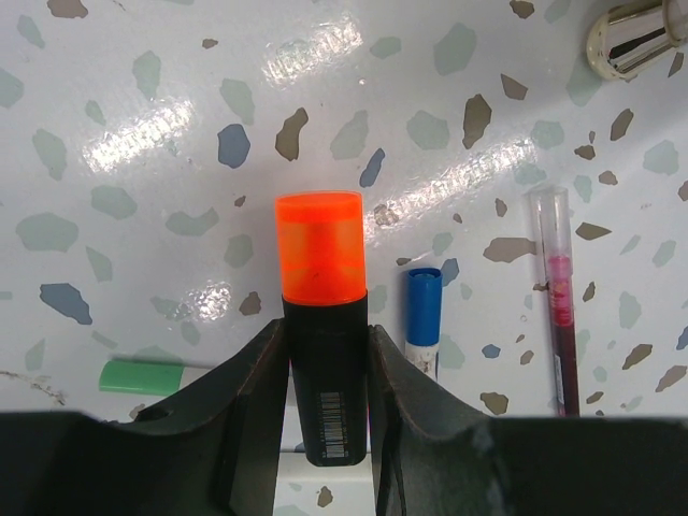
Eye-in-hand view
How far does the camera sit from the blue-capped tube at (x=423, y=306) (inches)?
6.9 inches.

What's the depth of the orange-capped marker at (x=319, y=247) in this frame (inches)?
4.8 inches.

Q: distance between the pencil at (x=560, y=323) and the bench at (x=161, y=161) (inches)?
7.3 inches.

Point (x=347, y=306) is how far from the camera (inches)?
5.1 inches.

